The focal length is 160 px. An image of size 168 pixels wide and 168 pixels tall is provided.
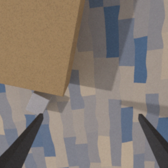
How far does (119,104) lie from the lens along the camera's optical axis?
0.233 meters

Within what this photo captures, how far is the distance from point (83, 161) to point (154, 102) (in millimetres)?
154

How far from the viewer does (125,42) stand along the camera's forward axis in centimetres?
20.6

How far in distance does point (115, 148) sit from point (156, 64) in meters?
0.147

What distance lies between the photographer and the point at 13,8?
0.502 feet

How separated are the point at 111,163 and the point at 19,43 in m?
0.233

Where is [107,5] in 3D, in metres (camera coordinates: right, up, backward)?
(0.029, 0.096, -0.194)

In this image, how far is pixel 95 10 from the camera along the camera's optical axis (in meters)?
0.196

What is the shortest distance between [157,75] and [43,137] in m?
0.198

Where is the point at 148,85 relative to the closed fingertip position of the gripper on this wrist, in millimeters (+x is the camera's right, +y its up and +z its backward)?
(86, 30, -65)

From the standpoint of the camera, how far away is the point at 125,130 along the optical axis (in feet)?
0.810

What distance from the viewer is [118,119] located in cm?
24.2

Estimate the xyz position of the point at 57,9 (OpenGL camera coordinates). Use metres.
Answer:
(-0.025, 0.070, -0.151)

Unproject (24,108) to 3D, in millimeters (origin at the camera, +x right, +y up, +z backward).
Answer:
(-90, -36, -242)

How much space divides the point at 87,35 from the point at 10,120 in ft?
0.576

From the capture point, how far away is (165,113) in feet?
0.769

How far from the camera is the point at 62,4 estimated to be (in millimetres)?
150

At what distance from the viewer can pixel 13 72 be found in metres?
0.173

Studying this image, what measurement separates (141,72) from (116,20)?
0.253 feet
